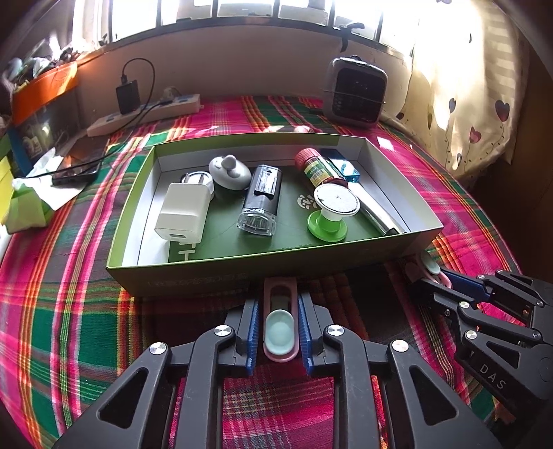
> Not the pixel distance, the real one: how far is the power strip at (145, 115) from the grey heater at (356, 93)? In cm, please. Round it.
40
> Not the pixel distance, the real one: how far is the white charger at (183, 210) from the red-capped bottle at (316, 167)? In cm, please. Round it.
11
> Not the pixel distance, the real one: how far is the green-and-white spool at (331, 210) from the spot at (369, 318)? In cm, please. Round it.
8
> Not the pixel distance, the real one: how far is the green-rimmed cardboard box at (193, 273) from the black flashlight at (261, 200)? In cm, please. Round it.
7
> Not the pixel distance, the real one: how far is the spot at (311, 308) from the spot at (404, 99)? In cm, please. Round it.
63
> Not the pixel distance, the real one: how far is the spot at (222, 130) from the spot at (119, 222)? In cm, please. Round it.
22
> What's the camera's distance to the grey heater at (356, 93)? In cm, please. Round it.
30
